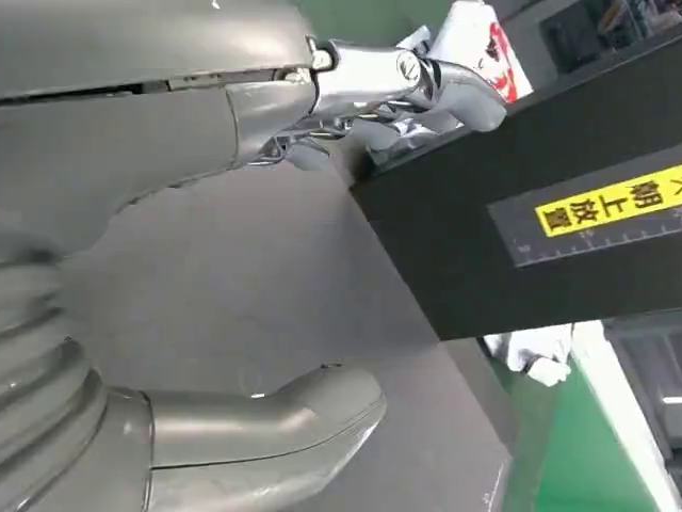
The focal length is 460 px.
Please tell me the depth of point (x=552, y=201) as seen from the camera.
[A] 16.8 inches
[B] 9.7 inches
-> B
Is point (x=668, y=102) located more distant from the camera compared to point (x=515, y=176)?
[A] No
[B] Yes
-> A
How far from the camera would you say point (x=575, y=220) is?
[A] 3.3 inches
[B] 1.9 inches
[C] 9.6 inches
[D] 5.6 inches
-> C
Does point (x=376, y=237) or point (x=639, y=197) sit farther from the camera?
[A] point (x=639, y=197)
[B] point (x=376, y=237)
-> B
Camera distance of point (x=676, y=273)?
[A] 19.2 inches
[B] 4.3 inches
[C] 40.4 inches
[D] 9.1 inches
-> D
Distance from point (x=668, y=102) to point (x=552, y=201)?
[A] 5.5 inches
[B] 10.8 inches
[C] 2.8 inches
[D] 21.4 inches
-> C
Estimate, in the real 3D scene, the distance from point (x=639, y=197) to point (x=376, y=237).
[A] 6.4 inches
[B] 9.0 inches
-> A
